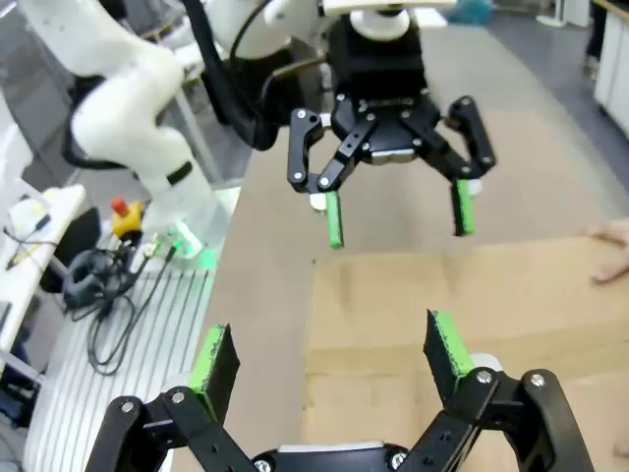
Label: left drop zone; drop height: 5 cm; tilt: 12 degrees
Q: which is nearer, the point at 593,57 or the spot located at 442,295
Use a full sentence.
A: Comparing how far the point at 593,57 and the spot located at 442,295 are from the camera, the nearer is the spot located at 442,295.
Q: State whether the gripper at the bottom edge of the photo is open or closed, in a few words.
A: It is open.
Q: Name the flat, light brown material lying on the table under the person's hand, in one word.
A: Cardboard
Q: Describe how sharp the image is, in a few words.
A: Slightly blurry and soft.
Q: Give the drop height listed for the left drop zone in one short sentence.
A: The drop height is 5 cm.
